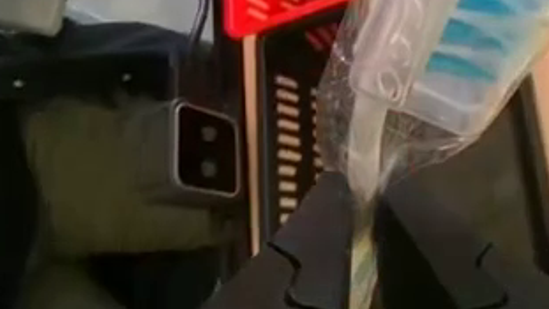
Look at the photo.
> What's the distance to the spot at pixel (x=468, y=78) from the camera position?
0.091m.
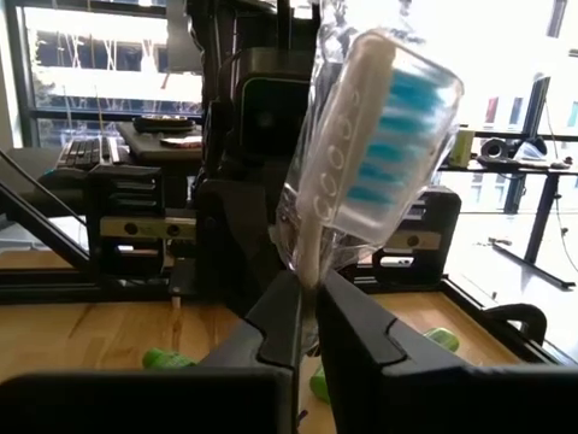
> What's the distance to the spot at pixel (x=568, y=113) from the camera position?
3.913m.
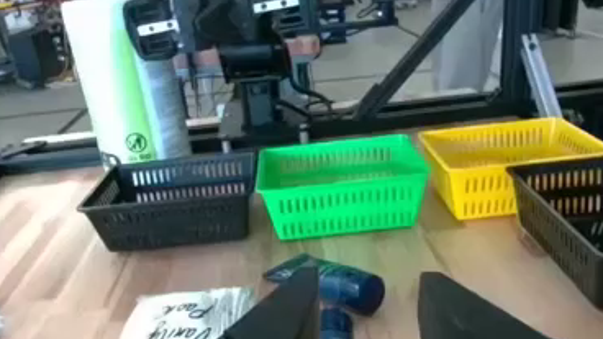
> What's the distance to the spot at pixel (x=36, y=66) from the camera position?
4.753m.
